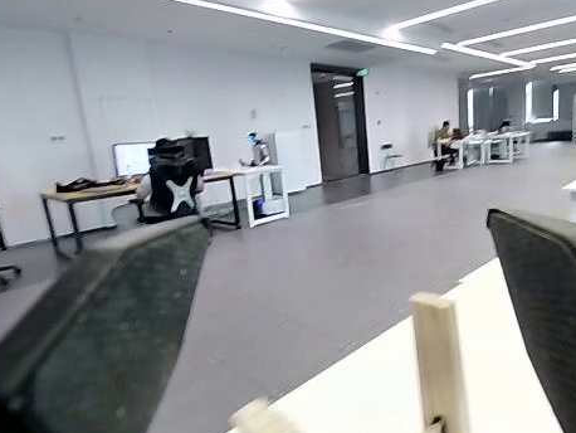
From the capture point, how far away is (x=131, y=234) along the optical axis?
0.08m

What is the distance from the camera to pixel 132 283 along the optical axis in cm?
6.9

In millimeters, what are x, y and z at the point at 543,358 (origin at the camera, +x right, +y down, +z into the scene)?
(50, 28, 71)

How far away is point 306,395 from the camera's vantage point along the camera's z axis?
0.47 m

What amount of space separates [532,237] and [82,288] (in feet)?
0.27

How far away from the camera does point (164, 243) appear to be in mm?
80

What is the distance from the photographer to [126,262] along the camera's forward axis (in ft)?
0.22

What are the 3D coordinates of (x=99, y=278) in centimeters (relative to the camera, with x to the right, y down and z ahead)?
(-3.0, 1.0, 6.4)

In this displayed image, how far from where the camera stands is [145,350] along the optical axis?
0.234ft

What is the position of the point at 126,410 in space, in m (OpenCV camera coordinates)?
(-0.026, 0.032, 0.066)

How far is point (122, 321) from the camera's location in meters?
0.07

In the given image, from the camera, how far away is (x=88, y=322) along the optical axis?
2.36 inches

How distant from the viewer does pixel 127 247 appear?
7.0cm
